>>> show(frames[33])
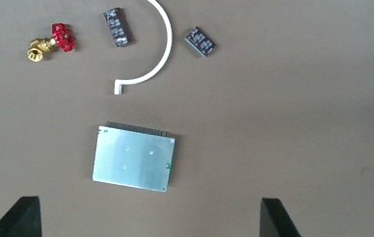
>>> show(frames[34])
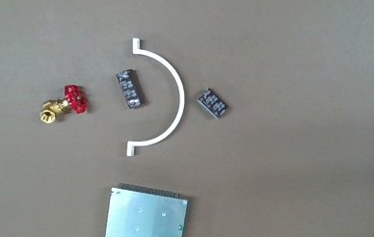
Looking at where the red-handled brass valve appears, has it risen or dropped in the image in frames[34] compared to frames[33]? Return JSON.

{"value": "dropped"}

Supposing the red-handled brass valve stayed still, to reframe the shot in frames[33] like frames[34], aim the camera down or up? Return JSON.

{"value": "up"}

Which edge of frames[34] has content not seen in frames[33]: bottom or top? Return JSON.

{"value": "top"}

